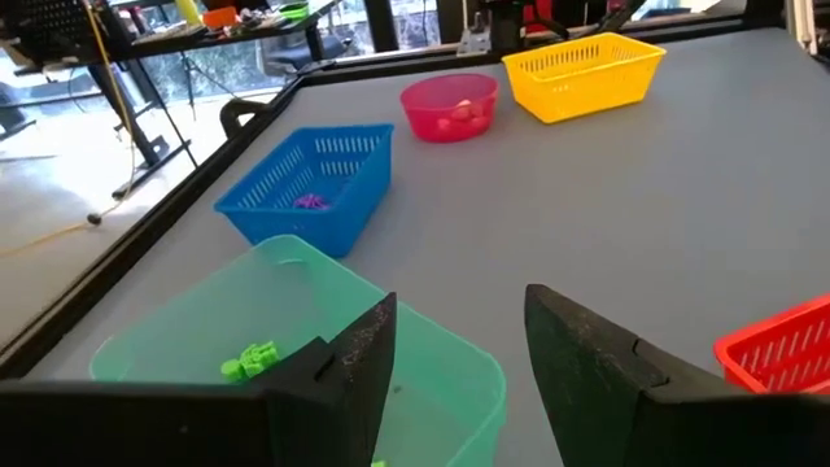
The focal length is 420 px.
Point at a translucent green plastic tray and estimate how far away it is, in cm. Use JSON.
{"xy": [283, 297], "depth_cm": 28.9}
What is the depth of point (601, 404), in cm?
6.9
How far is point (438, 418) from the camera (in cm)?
22.6
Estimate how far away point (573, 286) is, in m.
0.28
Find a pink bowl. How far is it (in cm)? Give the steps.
Location: (438, 118)
Edges: (403, 108), (493, 108)
Apparent size = 493 - 403 = 90 px
Physical size ≈ 10.2 cm
Depth = focal length · physical size / apparent size = 420 · 10.2 / 90 = 47.6 cm
